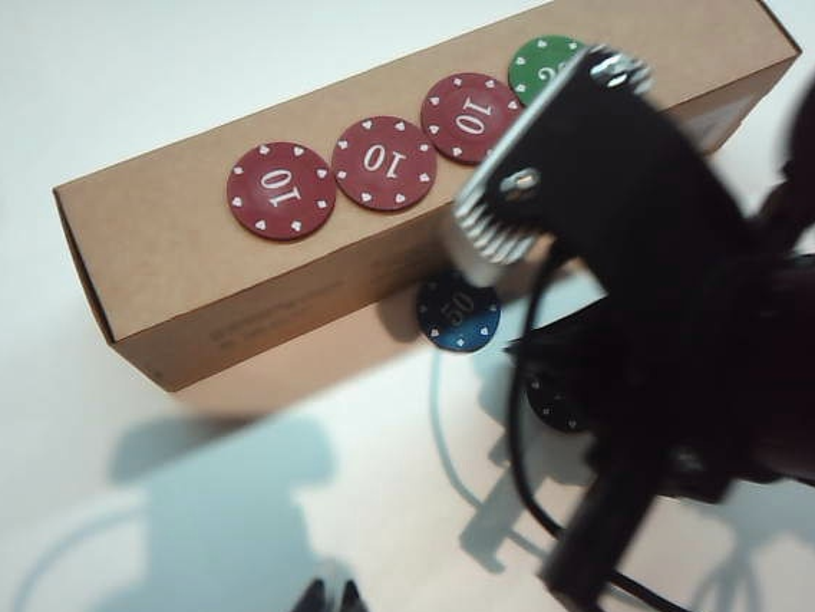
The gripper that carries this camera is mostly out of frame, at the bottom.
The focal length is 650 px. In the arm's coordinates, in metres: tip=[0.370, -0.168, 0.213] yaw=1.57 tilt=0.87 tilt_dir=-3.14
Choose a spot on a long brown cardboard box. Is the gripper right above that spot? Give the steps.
Long brown cardboard box: at (195, 257)
Going straight down, the gripper lands at: (363, 598)
Gap right in the image ≈ -0.061 m
Gap up in the image ≈ 0.109 m
Image right, in the arm's axes = (cos(yaw), sin(yaw)) = (cos(1.57), sin(1.57)) = (0.001, 1.000)
Image up, in the arm's axes = (-sin(yaw), cos(yaw)) = (-1.000, 0.001)
Move = gap right · image right + gap up · image up = -0.061 · (0.001, 1.000) + 0.109 · (-1.000, 0.001) = (-0.109, -0.061) m
Target = tip + move = (0.370, -0.168) + (-0.109, -0.061) = (0.261, -0.229) m
Length of the move = √((-0.109)² + (-0.061)²) = 0.125 m
Lined up (within 0.02 m)? 0.125 ≥ 0.02, so no
